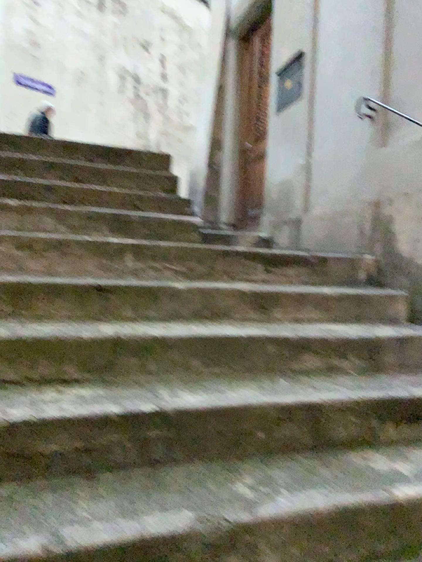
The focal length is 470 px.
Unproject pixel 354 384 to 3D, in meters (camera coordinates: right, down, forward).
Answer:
(0.54, 0.41, 1.76)

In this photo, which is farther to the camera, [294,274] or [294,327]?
[294,274]

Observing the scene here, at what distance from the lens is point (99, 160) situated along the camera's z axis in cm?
302

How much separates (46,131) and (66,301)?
2.00 metres

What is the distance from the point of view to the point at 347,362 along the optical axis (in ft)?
6.37

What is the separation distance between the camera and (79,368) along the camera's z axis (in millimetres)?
1538

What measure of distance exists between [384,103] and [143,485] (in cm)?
231

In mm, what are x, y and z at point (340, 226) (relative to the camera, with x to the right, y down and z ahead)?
(795, -297, 2850)

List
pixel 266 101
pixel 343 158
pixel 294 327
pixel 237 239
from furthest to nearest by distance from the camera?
pixel 266 101 → pixel 343 158 → pixel 237 239 → pixel 294 327

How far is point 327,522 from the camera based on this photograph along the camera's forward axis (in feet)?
3.77

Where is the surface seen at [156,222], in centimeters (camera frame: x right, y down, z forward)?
(-29, -28, 246)

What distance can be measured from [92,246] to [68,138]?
1557mm

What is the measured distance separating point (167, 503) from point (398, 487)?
69cm

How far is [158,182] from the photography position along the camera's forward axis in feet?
10.0

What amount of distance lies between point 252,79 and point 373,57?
1392mm

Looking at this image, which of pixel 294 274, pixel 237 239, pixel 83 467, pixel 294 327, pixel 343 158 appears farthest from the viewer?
pixel 343 158

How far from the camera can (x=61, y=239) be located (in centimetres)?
206

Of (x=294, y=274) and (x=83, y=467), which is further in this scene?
(x=294, y=274)

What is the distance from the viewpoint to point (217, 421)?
1385 mm

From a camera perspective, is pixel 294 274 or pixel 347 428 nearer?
pixel 347 428

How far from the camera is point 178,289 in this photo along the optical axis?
75.8 inches

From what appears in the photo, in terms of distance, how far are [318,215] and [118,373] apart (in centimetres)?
206

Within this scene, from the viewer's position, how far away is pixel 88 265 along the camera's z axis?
6.32 feet
